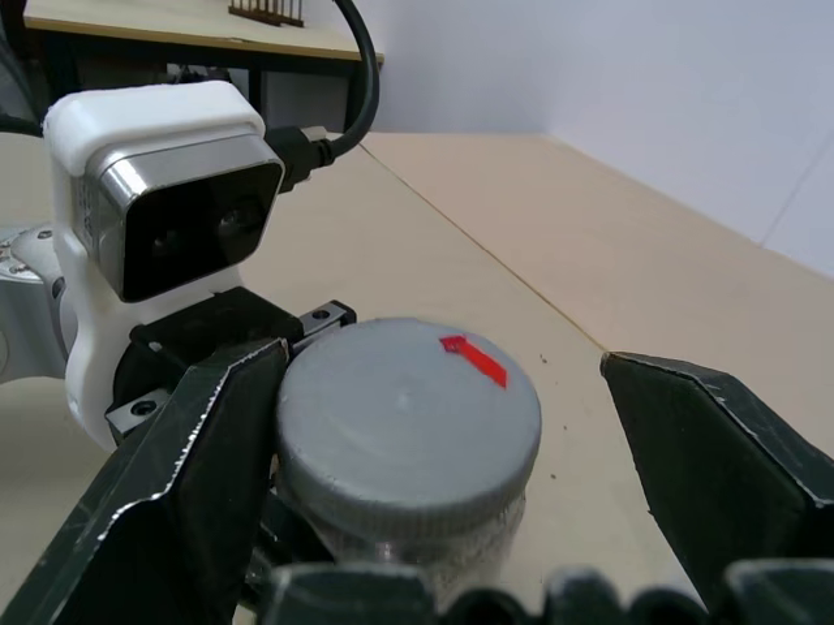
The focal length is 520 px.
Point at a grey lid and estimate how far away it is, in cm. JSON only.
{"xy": [404, 442], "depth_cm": 7.9}
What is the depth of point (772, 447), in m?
0.063
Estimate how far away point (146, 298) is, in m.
0.131
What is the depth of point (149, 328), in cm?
13.7
